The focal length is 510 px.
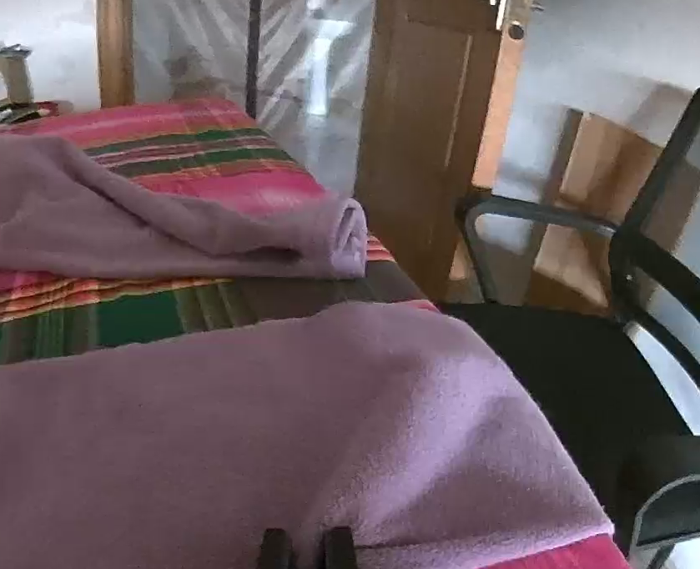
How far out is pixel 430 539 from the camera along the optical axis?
121 mm

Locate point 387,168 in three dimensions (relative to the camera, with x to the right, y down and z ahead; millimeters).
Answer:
(109, -338, 1470)

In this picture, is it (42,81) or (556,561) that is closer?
(556,561)

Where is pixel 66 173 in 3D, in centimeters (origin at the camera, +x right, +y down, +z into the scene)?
(-15.0, -6.9, 24.7)

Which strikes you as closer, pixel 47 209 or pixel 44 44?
pixel 47 209

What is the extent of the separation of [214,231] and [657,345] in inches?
33.07

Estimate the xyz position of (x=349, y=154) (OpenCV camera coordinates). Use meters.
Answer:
(0.002, -0.496, 1.916)

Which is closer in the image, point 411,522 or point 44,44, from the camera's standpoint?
point 411,522

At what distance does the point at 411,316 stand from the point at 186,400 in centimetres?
9.3

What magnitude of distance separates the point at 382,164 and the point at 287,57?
0.54m

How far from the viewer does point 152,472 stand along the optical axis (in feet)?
0.41

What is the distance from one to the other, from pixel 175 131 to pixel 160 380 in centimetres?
35.9

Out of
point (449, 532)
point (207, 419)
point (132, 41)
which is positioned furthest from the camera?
point (132, 41)

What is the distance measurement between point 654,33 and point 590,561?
1.01m

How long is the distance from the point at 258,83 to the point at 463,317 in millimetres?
1257

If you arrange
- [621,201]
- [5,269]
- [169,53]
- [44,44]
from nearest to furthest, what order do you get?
[5,269]
[621,201]
[44,44]
[169,53]

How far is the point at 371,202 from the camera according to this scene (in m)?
1.68

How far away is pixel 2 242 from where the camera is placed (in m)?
0.23

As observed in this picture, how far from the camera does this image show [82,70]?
1.20 metres

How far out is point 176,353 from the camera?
0.17 metres

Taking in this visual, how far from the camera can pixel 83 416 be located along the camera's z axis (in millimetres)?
137

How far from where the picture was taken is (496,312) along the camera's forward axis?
0.80m

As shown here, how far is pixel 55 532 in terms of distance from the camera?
103 millimetres
